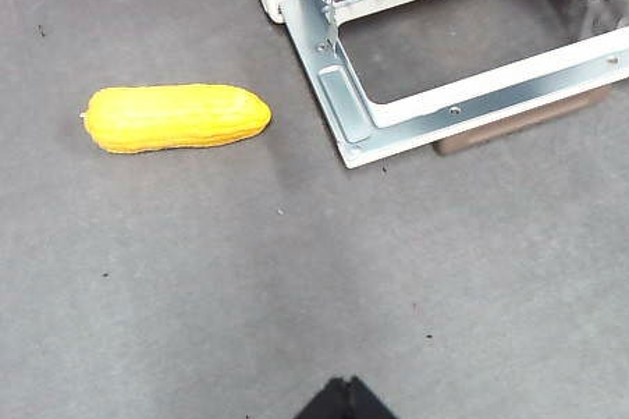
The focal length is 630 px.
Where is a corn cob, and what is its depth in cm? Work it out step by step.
Location: (177, 119)
Endpoints: (82, 121), (272, 114)
Size in pixels = sqrt((272 - 82)^2 + (121 - 114)^2) = 190 px
Real size: about 13.9 cm
Depth = focal length * real size / size in pixels = 630 * 13.9 / 190 = 46.1 cm
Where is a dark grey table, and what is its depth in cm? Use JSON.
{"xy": [169, 298], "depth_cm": 44.5}
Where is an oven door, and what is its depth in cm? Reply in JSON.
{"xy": [362, 119], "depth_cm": 43.9}
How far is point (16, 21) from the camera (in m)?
0.552
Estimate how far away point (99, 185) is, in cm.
48.3
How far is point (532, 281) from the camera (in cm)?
44.0
